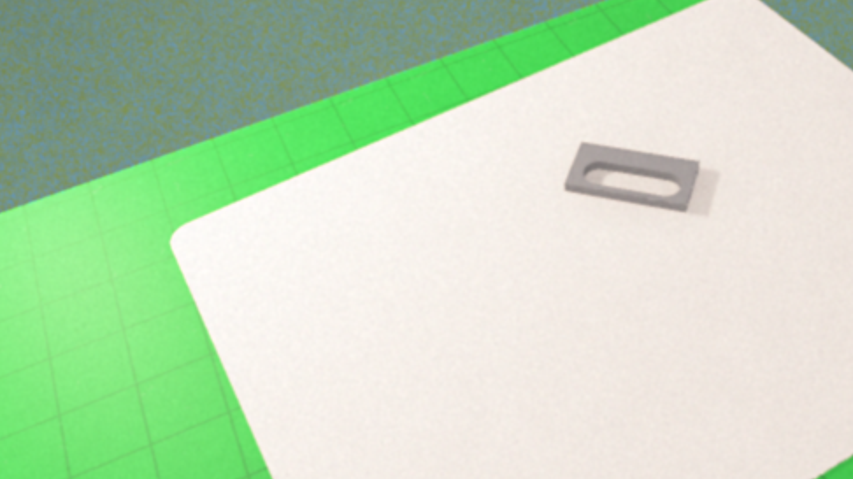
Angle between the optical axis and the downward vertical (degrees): 42
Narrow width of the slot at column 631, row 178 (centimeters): 2.6
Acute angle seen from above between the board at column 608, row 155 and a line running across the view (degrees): 22
